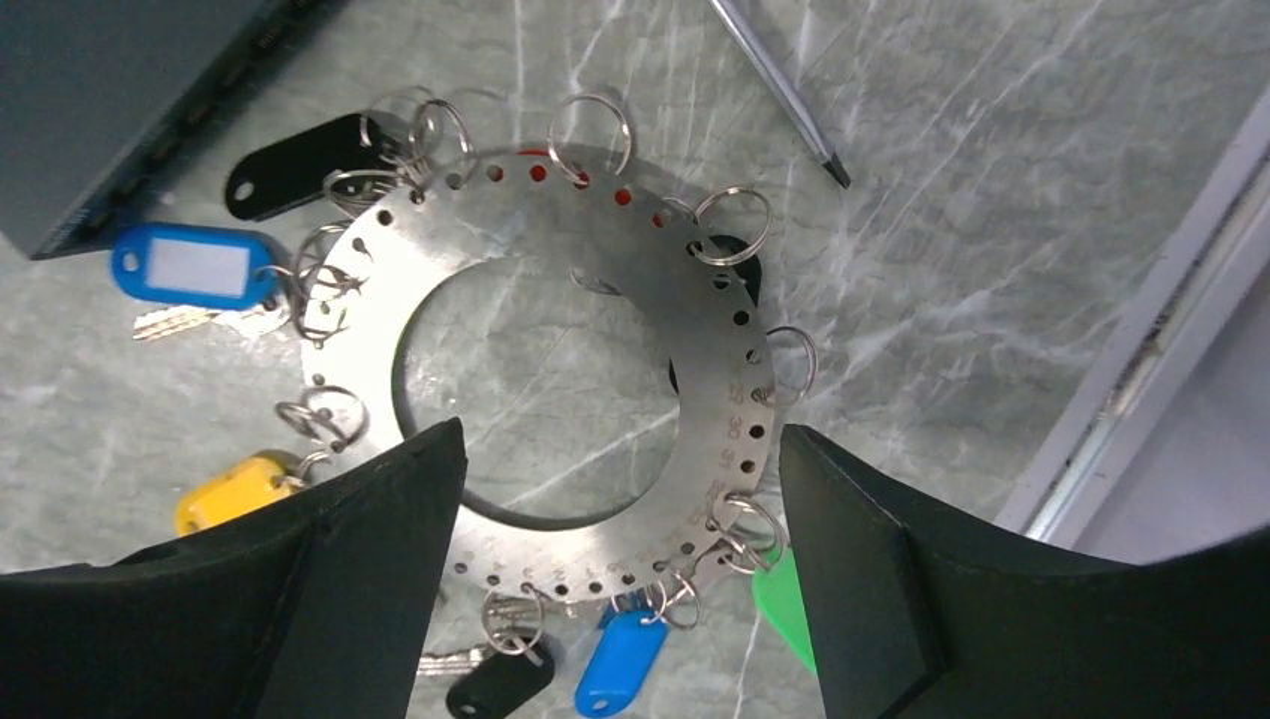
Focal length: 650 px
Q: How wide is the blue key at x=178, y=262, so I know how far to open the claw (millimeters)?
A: It measures about 23 mm.
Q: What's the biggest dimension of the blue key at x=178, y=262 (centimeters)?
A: I make the blue key at x=178, y=262 about 4.8 cm.
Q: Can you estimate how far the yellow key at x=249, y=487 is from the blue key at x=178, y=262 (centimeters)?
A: It's about 7.3 cm.
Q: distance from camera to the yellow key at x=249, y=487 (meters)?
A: Approximately 0.207 m.
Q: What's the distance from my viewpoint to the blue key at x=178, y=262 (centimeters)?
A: 18.7 cm or so.
